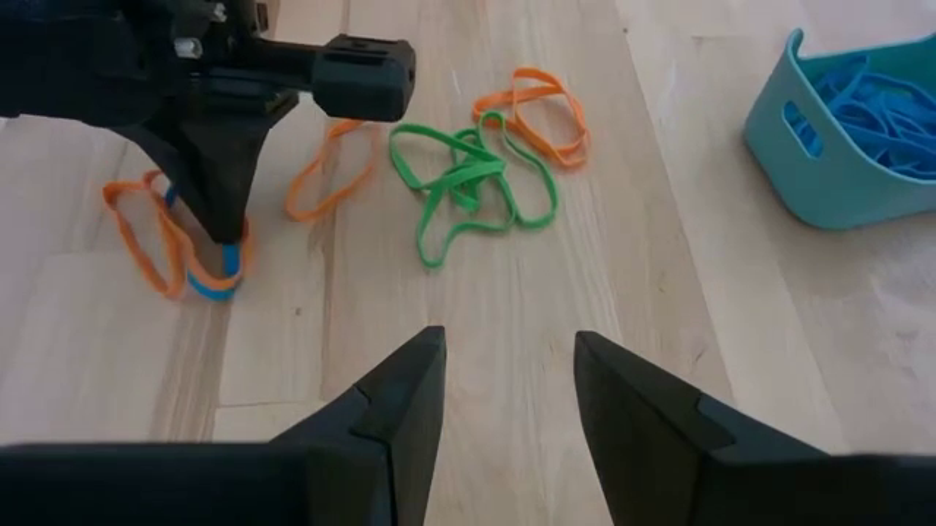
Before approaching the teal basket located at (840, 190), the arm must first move 16.9 centimetres to the right and 1.0 centimetres up.
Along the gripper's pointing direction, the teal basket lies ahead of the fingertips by 13.0 centimetres.
